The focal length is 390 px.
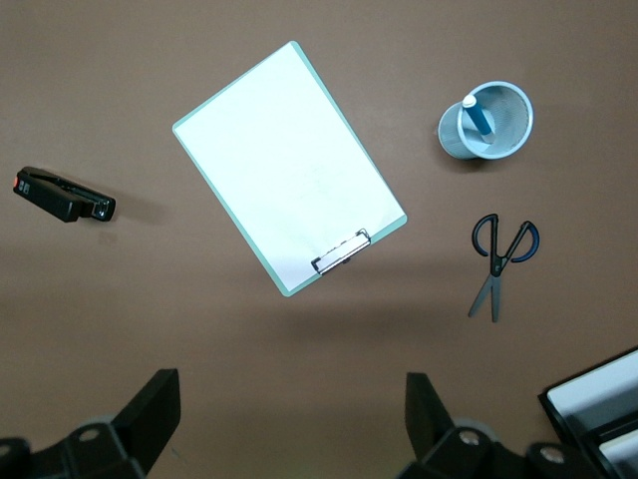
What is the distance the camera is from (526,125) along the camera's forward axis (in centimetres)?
45.9

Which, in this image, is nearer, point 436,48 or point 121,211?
point 436,48

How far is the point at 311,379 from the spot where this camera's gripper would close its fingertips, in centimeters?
47.5

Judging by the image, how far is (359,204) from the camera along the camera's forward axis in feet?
1.876

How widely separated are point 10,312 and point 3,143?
10.61 inches

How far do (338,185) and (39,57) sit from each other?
1.583 feet

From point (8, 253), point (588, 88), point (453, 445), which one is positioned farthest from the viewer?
point (8, 253)

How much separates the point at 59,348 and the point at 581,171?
0.854 metres

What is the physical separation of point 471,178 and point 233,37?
399mm

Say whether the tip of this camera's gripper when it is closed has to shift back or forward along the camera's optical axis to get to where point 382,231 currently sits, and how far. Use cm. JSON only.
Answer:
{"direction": "forward", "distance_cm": 41.2}

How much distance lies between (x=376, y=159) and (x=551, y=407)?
1.499 ft

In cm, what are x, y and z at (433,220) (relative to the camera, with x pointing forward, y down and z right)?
(57.2, -3.1, 16.6)

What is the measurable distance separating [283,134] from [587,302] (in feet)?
1.705

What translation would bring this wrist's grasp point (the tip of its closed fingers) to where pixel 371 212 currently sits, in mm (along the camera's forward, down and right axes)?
(408, -103, 85)

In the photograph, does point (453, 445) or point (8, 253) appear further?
point (8, 253)

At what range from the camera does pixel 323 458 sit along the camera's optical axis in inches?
24.61

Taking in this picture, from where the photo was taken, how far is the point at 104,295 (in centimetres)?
61.1

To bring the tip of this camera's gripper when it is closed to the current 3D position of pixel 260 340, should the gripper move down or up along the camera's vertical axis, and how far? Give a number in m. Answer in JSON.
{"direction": "down", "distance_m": 0.097}

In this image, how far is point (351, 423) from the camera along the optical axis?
61.6 cm

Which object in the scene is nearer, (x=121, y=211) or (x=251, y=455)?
(x=121, y=211)

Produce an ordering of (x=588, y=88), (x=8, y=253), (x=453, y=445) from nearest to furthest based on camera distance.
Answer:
1. (x=453, y=445)
2. (x=588, y=88)
3. (x=8, y=253)

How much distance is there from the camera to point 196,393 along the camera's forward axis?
24.55 inches

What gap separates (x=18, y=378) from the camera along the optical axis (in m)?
0.635

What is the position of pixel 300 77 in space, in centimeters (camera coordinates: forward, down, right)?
(55.4, -23.6, -3.0)

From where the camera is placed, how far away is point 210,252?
594 millimetres

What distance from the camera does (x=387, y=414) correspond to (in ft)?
2.005

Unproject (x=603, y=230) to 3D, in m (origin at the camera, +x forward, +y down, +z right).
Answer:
(0.561, -0.016, 0.414)
